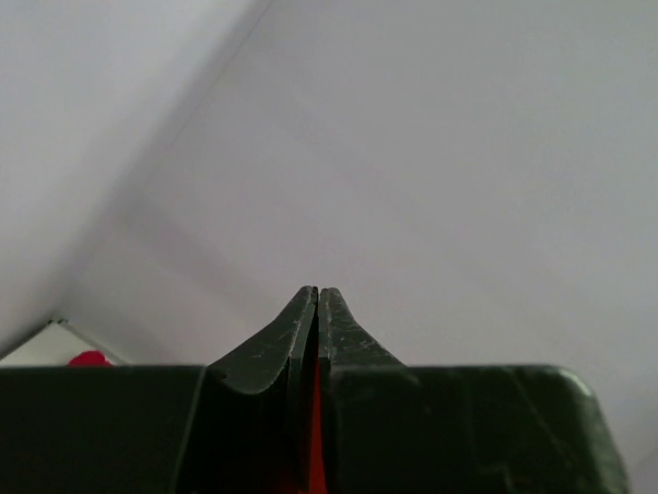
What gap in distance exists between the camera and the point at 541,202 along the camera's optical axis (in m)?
0.768

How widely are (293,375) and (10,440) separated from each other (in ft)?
0.151

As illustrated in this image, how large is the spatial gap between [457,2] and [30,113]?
0.626 metres

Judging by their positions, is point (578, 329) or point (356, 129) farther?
point (578, 329)

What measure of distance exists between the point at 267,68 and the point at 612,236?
696 millimetres

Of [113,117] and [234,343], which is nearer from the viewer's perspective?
[113,117]

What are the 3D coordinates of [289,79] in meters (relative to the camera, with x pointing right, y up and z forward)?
(-0.067, 0.282, 0.719)

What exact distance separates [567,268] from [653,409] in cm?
39.1

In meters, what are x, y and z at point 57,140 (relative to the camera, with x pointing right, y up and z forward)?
(-0.264, 0.103, 0.415)

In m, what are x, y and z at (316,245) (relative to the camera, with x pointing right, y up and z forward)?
(-0.023, 0.003, 0.798)

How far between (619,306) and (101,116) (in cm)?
93.0

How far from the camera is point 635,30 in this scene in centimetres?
68.4

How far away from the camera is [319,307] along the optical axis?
118 millimetres

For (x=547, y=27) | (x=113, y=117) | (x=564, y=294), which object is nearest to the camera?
(x=113, y=117)

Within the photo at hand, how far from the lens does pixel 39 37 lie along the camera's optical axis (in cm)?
30.4

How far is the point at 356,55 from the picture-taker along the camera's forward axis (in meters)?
0.706

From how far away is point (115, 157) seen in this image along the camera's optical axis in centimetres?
56.4

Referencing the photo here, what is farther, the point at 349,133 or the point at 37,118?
the point at 349,133

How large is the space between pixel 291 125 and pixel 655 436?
1003 millimetres

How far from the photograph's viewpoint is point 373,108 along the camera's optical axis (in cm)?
72.9

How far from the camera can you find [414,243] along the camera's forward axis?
2.605 ft

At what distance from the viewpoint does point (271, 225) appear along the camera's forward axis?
31.06 inches

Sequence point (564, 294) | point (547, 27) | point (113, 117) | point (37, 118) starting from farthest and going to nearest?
point (564, 294), point (547, 27), point (113, 117), point (37, 118)
